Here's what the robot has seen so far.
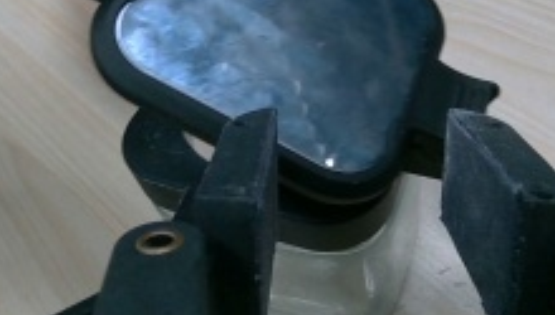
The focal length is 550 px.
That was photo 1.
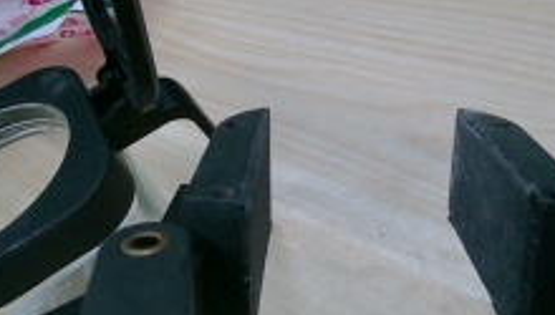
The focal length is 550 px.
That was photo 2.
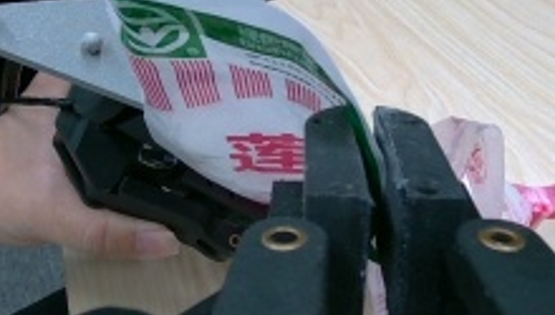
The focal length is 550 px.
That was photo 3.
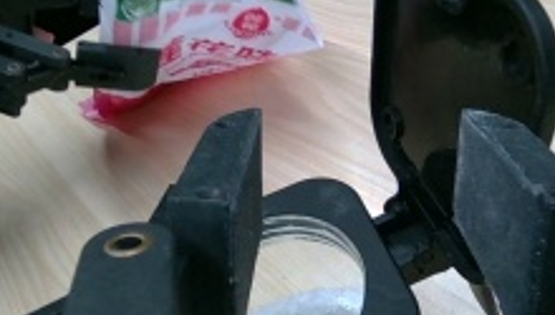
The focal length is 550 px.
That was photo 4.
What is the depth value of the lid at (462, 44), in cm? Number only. 11.4
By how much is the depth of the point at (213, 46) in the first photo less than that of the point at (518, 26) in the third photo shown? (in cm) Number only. 28.6
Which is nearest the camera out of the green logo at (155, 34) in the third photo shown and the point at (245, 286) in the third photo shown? point at (245, 286) in the third photo shown
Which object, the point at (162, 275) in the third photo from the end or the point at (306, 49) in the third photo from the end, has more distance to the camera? point at (306, 49) in the third photo from the end
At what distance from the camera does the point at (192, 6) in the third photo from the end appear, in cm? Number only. 34.6
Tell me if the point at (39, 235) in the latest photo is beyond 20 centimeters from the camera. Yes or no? Yes
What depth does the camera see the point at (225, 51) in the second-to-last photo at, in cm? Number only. 11.3
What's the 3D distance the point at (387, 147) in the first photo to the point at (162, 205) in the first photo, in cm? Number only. 6.1
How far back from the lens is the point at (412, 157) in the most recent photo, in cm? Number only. 16.0
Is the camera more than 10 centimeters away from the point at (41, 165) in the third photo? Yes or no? Yes
